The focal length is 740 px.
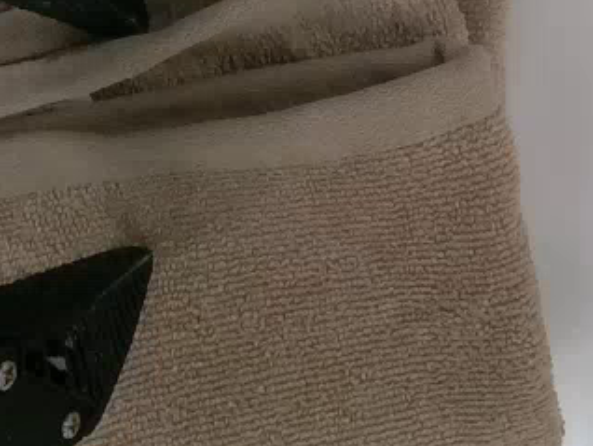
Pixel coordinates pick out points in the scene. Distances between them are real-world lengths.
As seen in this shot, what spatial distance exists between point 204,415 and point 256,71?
93mm

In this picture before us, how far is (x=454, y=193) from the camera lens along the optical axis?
19.7cm

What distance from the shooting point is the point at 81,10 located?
16.3cm

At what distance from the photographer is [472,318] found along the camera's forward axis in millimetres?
206

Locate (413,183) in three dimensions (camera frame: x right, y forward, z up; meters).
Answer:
(0.031, 0.197, 0.011)

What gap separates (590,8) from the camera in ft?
0.72

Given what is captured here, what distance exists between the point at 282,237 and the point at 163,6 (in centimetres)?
6.7

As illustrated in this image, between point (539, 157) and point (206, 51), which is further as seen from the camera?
point (539, 157)

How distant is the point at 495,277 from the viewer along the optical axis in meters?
0.20

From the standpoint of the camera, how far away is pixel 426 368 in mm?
210

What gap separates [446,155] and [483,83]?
22 millimetres

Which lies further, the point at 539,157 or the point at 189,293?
the point at 539,157

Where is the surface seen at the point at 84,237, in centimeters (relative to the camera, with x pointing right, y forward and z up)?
(-5.3, 19.9, -0.3)

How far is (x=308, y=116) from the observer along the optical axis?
192 mm

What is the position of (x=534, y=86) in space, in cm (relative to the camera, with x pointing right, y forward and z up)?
(7.6, 22.6, 4.4)

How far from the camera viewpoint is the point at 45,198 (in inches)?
7.74

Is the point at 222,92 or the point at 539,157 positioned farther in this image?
the point at 539,157

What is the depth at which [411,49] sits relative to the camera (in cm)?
18.9

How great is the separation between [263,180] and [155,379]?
0.195 ft

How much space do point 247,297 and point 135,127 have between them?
5.3 cm

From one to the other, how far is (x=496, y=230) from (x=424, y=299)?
0.03 metres
